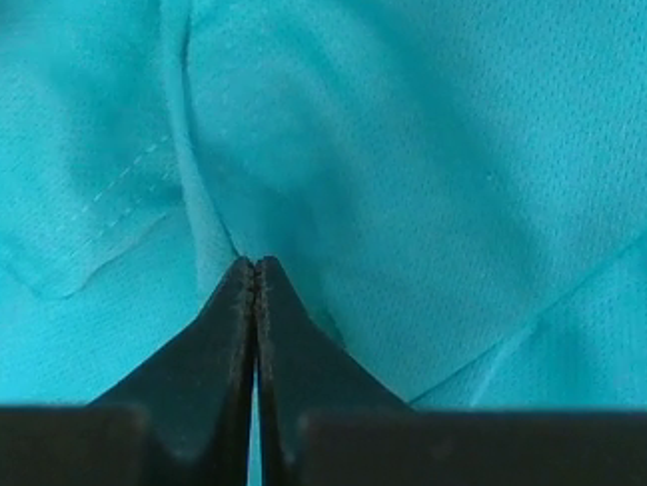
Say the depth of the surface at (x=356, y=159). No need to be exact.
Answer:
Approx. 152 mm
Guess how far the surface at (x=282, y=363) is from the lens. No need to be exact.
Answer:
Approx. 94 mm
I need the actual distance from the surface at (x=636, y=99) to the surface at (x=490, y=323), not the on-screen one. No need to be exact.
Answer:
Approx. 49 mm
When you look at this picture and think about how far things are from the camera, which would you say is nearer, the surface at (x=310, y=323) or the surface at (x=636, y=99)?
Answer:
The surface at (x=310, y=323)
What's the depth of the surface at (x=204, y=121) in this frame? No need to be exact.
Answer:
Approx. 154 mm
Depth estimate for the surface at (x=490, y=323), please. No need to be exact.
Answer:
Approx. 157 mm
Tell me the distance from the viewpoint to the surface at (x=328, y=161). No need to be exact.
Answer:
Approx. 153 mm
